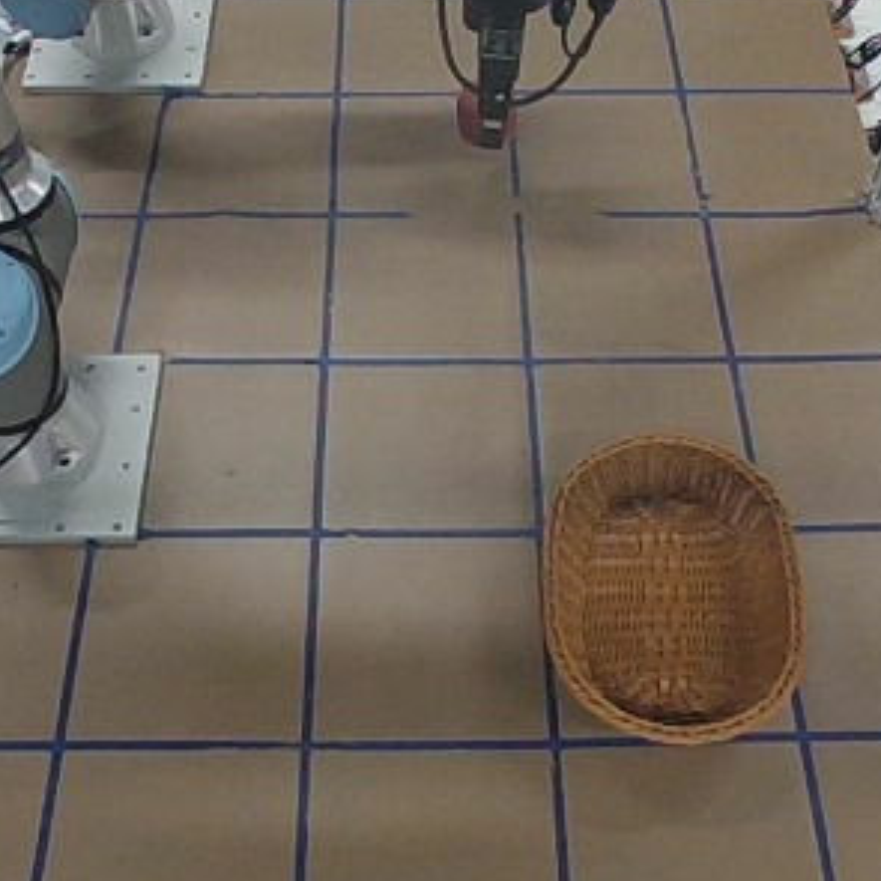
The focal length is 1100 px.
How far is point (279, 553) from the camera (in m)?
1.166
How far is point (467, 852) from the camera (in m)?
1.010
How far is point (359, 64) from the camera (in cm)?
157.0
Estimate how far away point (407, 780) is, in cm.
104.4
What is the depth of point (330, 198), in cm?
143.7
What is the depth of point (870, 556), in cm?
115.7
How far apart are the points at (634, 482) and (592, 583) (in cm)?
13.1
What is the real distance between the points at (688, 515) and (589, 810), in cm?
34.2
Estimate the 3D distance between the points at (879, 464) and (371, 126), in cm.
81.0
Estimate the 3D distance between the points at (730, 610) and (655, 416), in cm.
26.9
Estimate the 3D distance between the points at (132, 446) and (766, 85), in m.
1.029
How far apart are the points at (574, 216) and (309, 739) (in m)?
0.775
